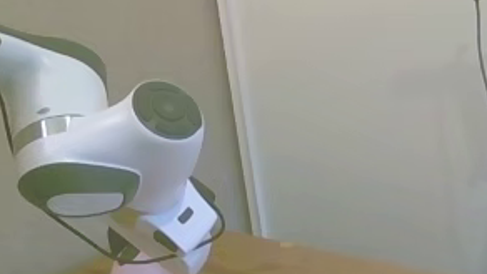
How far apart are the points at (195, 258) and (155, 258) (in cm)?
6.7
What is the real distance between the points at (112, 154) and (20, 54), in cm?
13.3
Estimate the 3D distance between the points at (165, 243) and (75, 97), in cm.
18.9
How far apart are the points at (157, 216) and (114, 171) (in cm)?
10.9
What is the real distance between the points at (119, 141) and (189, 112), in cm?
7.1
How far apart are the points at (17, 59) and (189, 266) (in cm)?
28.6
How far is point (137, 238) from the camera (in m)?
0.776
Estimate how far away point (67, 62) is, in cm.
64.4
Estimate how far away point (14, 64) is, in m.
0.621
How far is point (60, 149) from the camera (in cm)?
59.0
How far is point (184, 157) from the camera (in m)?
0.623
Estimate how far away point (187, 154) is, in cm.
62.2
